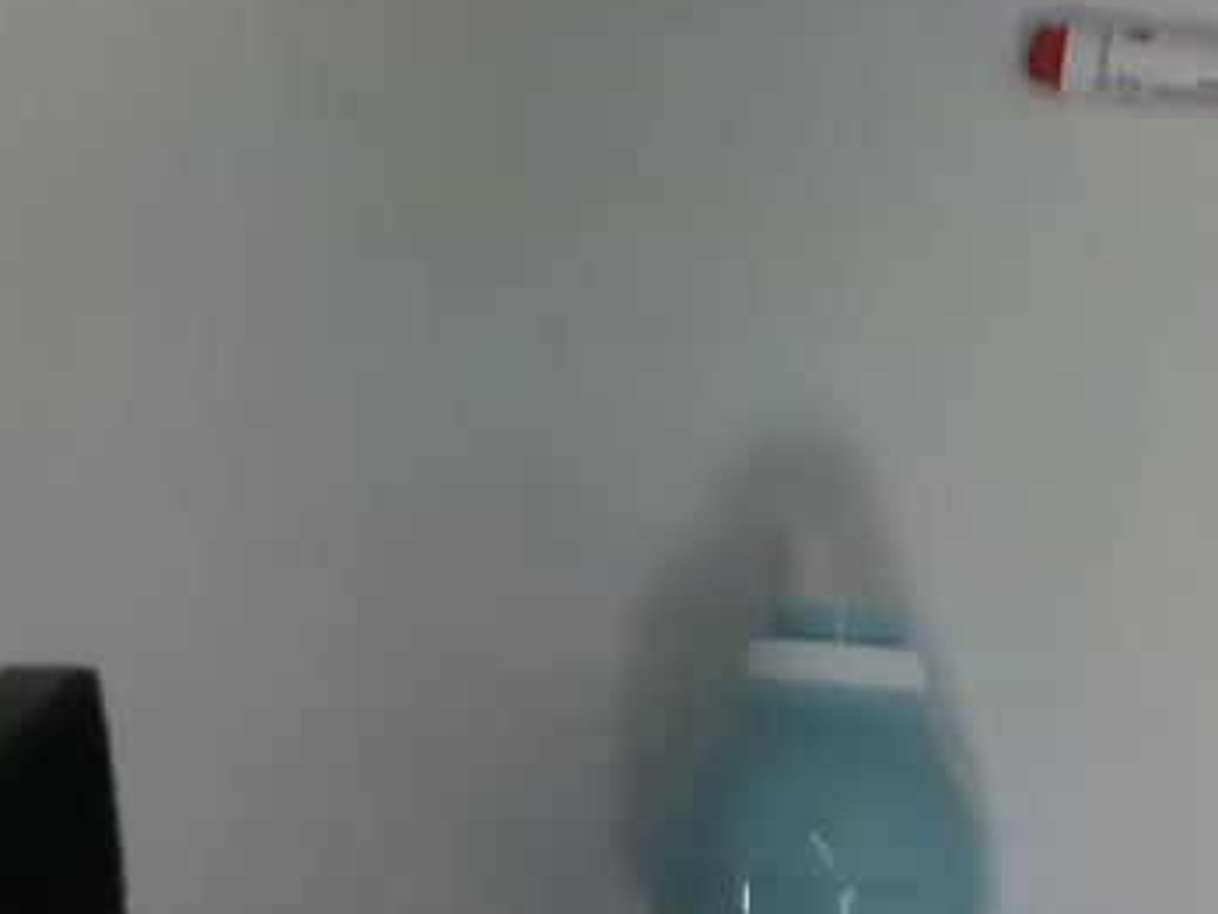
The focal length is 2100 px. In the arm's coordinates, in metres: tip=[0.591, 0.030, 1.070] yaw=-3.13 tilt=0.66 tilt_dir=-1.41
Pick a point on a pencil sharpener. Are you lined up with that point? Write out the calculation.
Pencil sharpener: pixel (813, 912)
Where the gripper would land if it went straight down: (941, 861)
Error right in the picture ≈ -0.022 m
Error up in the picture ≈ -0.008 m
Picture right, in the arm's axes = (cos(yaw), sin(yaw)) = (cos(-3.13), sin(-3.13)) = (-1.000, -0.012)
Picture up, in the arm's axes = (-sin(yaw), cos(yaw)) = (0.012, -1.000)
Move = error right × picture right + error up × picture up = -0.022 × (-1.000, -0.012) + (-0.008) × (0.012, -1.000) = (0.022, 0.008) m
Goal = tip + move = (0.591, 0.030) + (0.022, 0.008) = (0.613, 0.038) m
Length of the move = √(0.022² + 0.008²) = 0.023 m
Lined up (within 0.02 m)? 0.023 ≥ 0.02, so no
